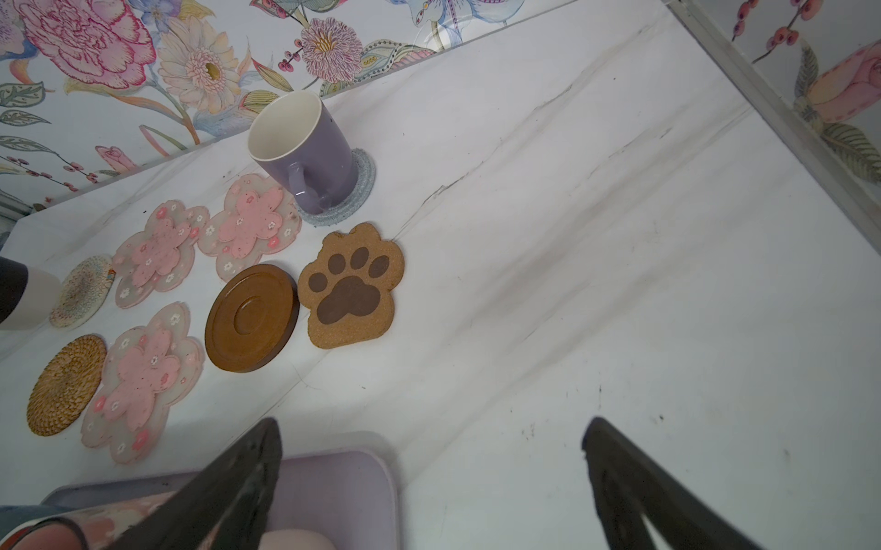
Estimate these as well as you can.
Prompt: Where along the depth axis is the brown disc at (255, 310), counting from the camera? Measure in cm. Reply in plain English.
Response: The brown disc at (255, 310) lies at roughly 33.0 cm from the camera.

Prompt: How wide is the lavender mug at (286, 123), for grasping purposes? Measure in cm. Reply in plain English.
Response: The estimated width of the lavender mug at (286, 123) is 8.1 cm.

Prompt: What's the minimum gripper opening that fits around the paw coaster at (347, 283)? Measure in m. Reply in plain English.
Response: The width across the paw coaster at (347, 283) works out to 0.113 m.

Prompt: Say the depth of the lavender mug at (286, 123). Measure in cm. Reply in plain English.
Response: Along the camera's viewing axis, the lavender mug at (286, 123) is 33.2 cm out.

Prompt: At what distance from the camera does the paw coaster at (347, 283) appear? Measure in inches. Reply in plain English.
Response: The range from the camera to the paw coaster at (347, 283) is 12.3 in.

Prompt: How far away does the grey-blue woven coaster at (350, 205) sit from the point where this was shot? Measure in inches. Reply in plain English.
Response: In this image, the depth of the grey-blue woven coaster at (350, 205) is roughly 14.0 in.

